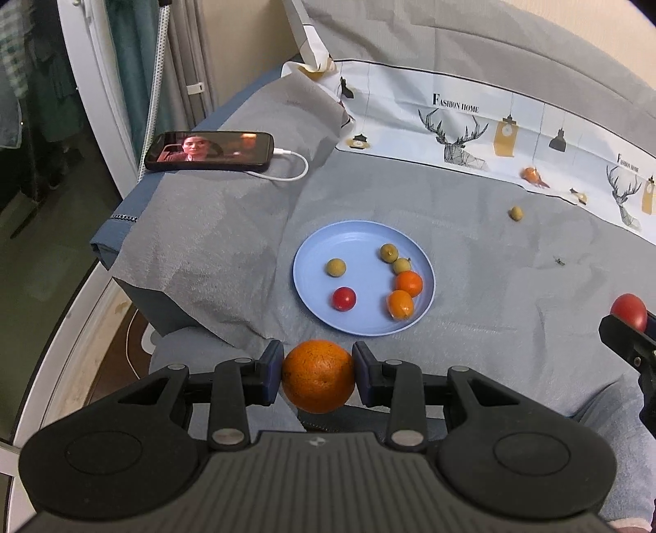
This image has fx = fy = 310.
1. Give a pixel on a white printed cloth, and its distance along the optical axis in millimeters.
<450, 124>, 636 millimetres
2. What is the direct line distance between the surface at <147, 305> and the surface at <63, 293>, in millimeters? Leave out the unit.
817
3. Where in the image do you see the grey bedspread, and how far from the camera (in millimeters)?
<450, 262>, 452 millimetres
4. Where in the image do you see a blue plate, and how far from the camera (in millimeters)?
<315, 262>, 433 millimetres
